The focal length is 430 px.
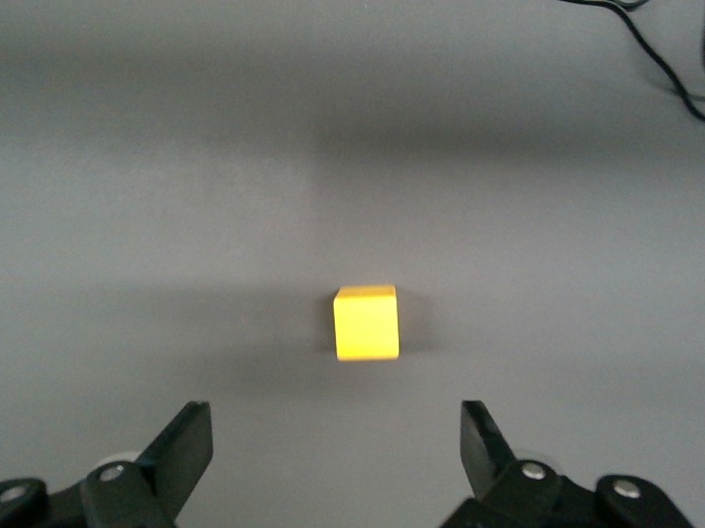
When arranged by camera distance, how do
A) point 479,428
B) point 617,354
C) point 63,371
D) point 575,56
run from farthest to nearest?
point 63,371
point 617,354
point 575,56
point 479,428

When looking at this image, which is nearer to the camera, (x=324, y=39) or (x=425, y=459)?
(x=324, y=39)

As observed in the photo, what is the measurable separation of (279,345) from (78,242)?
0.685ft

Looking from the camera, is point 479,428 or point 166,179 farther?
point 166,179

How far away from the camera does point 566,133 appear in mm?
356

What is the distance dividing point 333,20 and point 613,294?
336mm

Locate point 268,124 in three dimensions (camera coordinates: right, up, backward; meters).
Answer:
(-0.075, 0.122, -0.368)

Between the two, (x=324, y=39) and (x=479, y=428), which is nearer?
(x=479, y=428)

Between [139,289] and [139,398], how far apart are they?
0.11m

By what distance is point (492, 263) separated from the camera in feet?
1.22

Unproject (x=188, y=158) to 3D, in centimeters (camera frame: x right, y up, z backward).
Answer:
(-14.7, 9.5, -37.6)

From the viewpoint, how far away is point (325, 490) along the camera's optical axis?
40.7cm

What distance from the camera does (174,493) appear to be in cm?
12.2

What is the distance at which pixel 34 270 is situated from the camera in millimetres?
396

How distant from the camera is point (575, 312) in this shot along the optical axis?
37.4cm

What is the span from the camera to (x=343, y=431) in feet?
1.31

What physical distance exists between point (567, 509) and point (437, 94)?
33.0cm

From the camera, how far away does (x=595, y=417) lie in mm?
384

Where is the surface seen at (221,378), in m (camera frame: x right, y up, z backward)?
(-0.125, -0.106, -0.399)

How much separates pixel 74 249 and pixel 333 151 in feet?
0.84

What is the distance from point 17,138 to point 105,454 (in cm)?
31.0

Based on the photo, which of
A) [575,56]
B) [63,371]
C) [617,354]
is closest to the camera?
[575,56]

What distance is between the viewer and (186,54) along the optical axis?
1.197 ft
